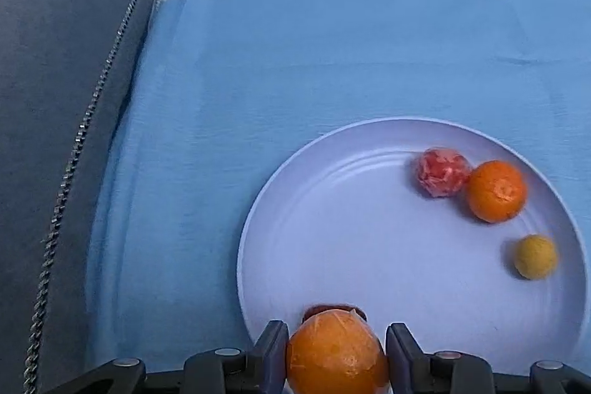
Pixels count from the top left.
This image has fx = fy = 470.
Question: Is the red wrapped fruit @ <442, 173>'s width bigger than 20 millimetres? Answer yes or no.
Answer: yes

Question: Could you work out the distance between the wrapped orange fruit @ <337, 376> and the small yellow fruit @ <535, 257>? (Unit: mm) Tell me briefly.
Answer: 169 millimetres or so.

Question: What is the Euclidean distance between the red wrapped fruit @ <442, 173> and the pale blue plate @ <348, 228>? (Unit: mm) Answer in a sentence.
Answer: I'd say 65 millimetres.

